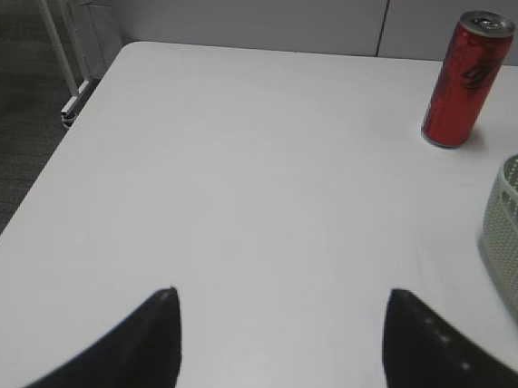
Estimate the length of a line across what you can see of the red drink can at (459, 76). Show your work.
Real size ≈ 5.5 cm
Opposite edges: (441, 70), (490, 88)
Apparent size = √((490 − 441)² + (88 − 70)²) = 52 px
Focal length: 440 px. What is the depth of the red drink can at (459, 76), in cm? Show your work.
Depth = focal length × real size ÷ apparent size = 440 × 5.5 ÷ 52 = 46.5 cm
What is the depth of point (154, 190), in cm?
48.2
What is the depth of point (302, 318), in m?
0.384
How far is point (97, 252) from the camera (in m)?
0.426
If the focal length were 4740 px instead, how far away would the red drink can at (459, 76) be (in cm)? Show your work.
Depth = focal length × real size ÷ apparent size = 4740 × 5.5 ÷ 52 = 501.3 cm
